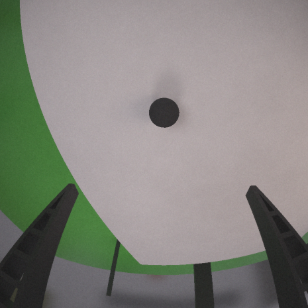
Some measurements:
is it lined up with the ball within 44 millimeters or not
yep
